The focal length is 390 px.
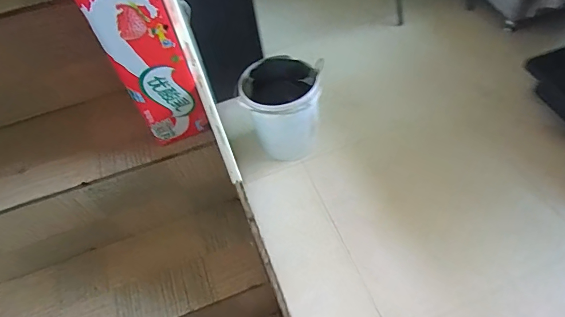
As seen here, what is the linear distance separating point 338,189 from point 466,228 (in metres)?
0.535

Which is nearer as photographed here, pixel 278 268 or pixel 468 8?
pixel 278 268

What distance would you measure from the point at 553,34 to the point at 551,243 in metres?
1.313

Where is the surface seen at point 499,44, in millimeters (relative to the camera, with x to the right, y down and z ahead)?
(1215, -632, 2104)

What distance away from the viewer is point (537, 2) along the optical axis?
2038mm

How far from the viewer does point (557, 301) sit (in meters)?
1.188

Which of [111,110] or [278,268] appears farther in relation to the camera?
[278,268]

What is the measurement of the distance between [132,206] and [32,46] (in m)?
0.418

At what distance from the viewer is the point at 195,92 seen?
785 mm

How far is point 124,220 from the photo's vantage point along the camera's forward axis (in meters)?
0.959

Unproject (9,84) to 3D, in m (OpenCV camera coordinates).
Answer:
(-0.651, -0.175, 1.002)

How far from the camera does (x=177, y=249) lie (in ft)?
3.454

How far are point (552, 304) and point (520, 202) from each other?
43.6 cm

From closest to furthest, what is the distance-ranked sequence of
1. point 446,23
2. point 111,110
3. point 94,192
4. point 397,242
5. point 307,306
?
point 94,192
point 111,110
point 307,306
point 397,242
point 446,23

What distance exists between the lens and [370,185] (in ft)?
5.426

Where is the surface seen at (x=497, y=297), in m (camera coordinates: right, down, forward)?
(0.734, 0.474, 1.245)

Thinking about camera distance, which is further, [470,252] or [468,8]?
[468,8]

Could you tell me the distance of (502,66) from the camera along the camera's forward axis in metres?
1.974

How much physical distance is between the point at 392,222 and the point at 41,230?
117.9 cm

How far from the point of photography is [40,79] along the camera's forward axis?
3.339 feet

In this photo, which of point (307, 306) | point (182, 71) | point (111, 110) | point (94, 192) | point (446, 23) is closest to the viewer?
point (182, 71)

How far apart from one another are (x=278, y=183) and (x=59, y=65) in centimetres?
87.1

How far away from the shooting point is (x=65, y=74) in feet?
3.357
